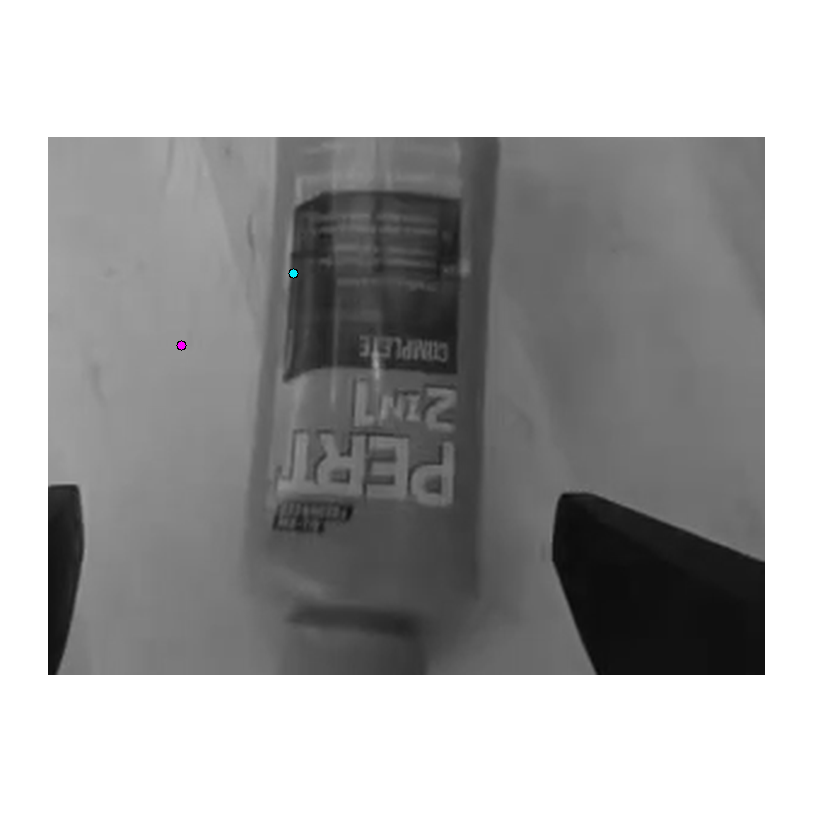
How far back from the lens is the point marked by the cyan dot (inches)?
4.6 inches
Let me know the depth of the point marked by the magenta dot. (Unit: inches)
5.4 inches
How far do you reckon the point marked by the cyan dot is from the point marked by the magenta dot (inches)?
1.3 inches
